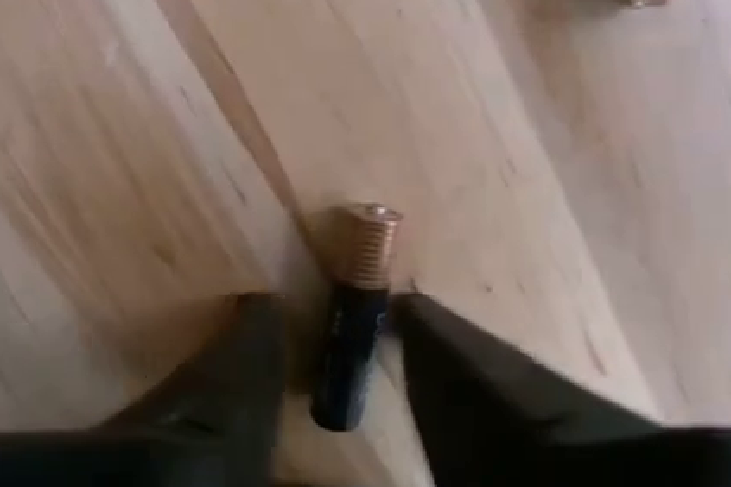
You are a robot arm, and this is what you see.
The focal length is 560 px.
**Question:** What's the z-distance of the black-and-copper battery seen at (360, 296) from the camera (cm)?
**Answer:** In camera coordinates, the black-and-copper battery seen at (360, 296) has a depth of 9.5 cm.

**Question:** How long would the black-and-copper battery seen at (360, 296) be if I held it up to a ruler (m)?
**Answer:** The estimated length of the black-and-copper battery seen at (360, 296) is 0.042 m.

